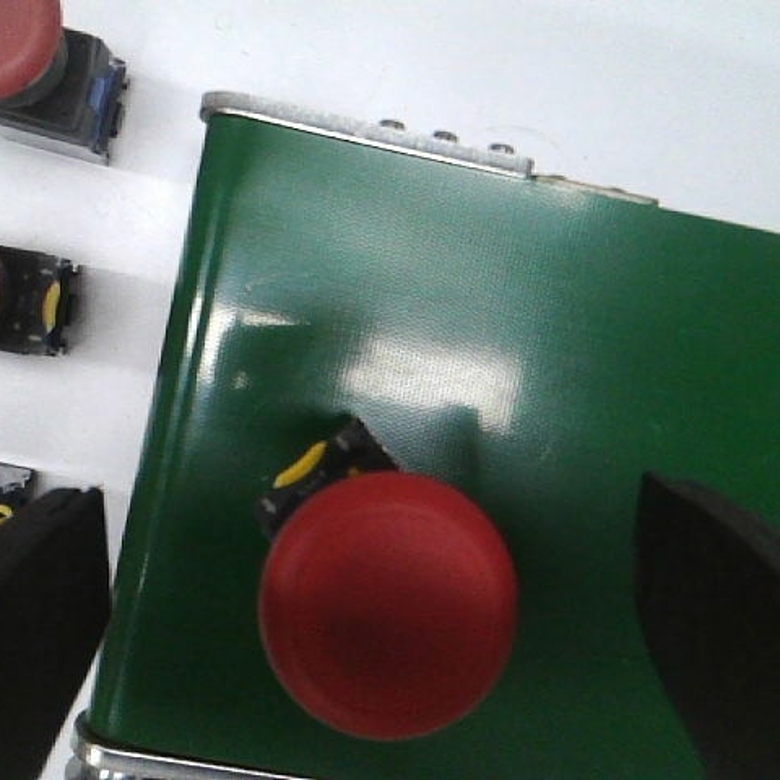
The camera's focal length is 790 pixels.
Q: Compare the red button located at (x=387, y=605) with the green belt located at (x=631, y=374): which one is closer to the camera?
A: The red button is the nearer one.
Q: how wide would u say the red button located at (x=387, y=605) is
Give it in centimetres.
A: About 4 cm, judging by the image.
Q: Quick check: how far is the green belt located at (x=631, y=374) from the red button located at (x=387, y=605)? Give it in centimetres.
A: Looks like 10 cm.
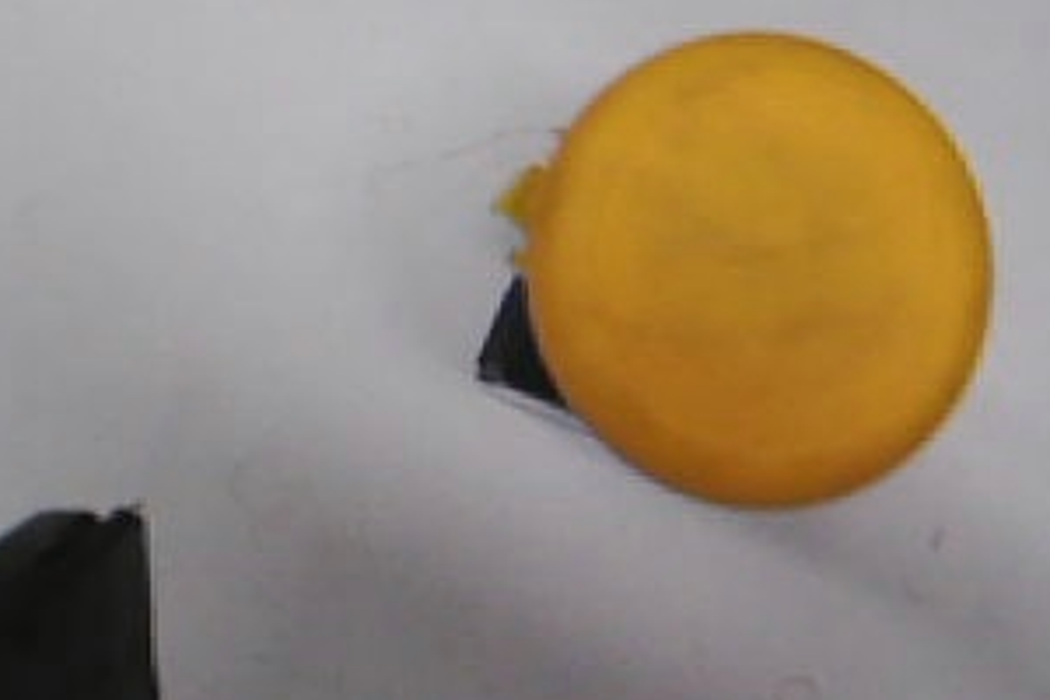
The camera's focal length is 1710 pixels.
Q: how wide would u say the yellow button located at (x=761, y=264) is
Give it in centimetres.
A: About 4 cm, judging by the image.
